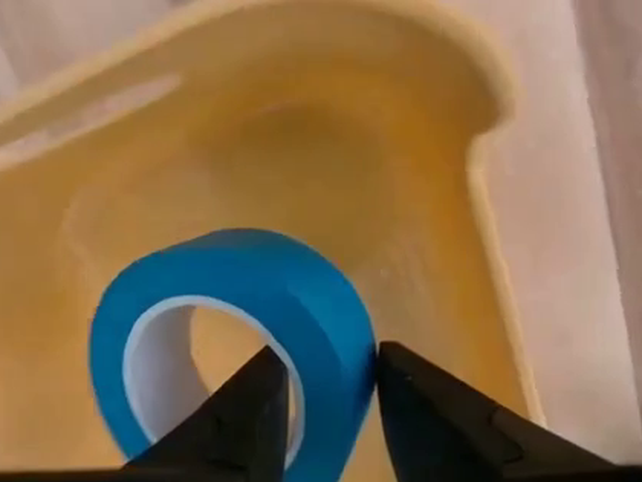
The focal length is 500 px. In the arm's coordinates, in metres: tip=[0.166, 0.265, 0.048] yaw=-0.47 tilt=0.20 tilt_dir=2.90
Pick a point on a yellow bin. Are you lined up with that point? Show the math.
Yellow bin: pixel (298, 140)
Spot straight below the gripper: (339, 359)
Gap right in the picture ≈ -0.020 m
Gap up in the picture ≈ 0.038 m
Picture right, in the arm's axes = (cos(yaw), sin(yaw)) = (cos(-0.47), sin(-0.47)) = (0.892, -0.453)
Picture up, in the arm's axes = (-sin(yaw), cos(yaw)) = (0.453, 0.892)
Move = gap right × picture right + gap up × picture up = -0.020 × (0.892, -0.453) + 0.038 × (0.453, 0.892) = (-0.001, 0.043) m
New position = tip + move = (0.166, 0.265) + (-0.001, 0.043) = (0.165, 0.308) m
Distance to move = √((-0.001)² + 0.043²) = 0.043 m
Lined up (within 0.02 m)? 0.043 ≥ 0.02, so no
